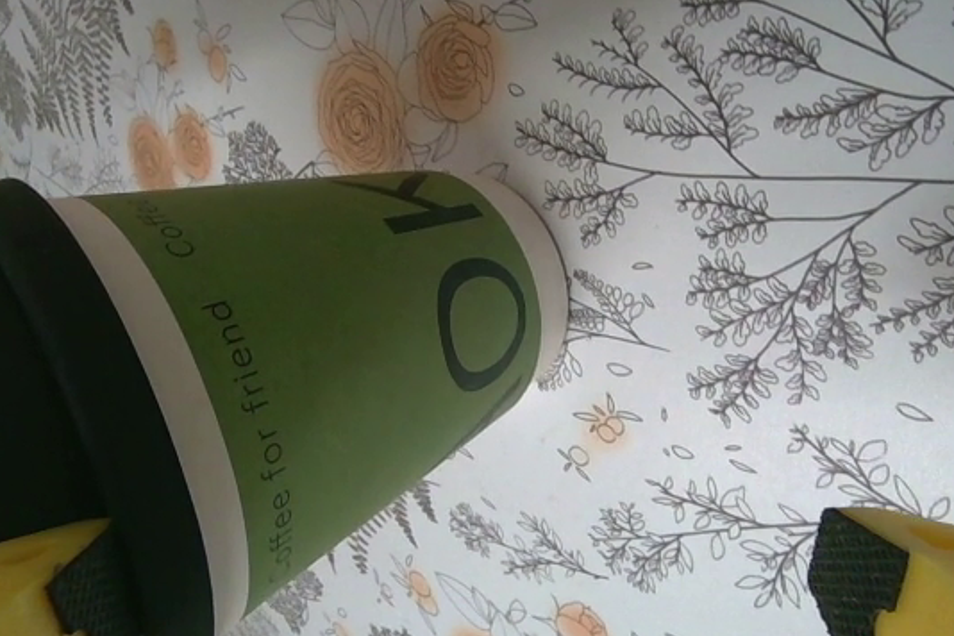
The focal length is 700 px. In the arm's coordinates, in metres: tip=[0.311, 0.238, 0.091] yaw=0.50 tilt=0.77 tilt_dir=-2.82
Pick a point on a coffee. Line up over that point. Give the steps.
Coffee: at (342, 368)
Going straight down, the gripper lands at: (731, 358)
Error right in the picture ≈ -0.034 m
Error up in the picture ≈ 0.014 m
Picture right, in the arm's axes = (cos(yaw), sin(yaw)) = (cos(0.50), sin(0.50)) = (0.878, 0.479)
Picture up, in the arm's axes = (-sin(yaw), cos(yaw)) = (-0.479, 0.878)
Move = error right × picture right + error up × picture up = -0.034 × (0.878, 0.479) + 0.014 × (-0.479, 0.878) = (-0.037, -0.004) m
New position = tip + move = (0.311, 0.238) + (-0.037, -0.004) = (0.274, 0.234) m
Distance to move = √((-0.037)² + (-0.004)²) = 0.037 m
Already lined up (within 0.02 m)? 0.037 ≥ 0.02, so no
